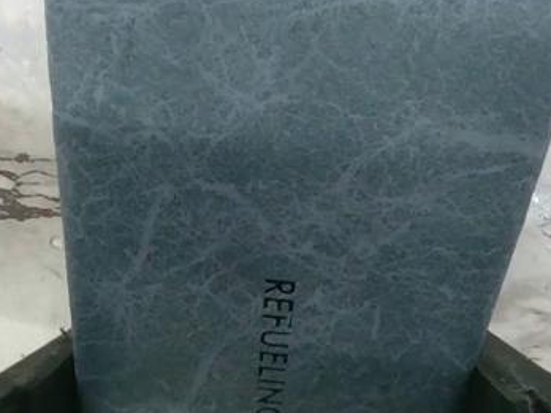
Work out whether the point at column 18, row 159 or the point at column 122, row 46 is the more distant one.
The point at column 18, row 159.

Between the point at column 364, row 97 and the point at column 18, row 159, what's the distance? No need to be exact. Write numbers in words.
Eight centimetres.

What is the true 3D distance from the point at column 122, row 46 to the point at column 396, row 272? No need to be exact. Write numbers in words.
Five centimetres.

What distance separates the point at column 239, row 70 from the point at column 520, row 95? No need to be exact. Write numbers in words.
Four centimetres.

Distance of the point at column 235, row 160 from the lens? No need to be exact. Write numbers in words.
Nine centimetres.

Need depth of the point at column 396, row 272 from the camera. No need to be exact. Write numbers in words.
Ten centimetres.

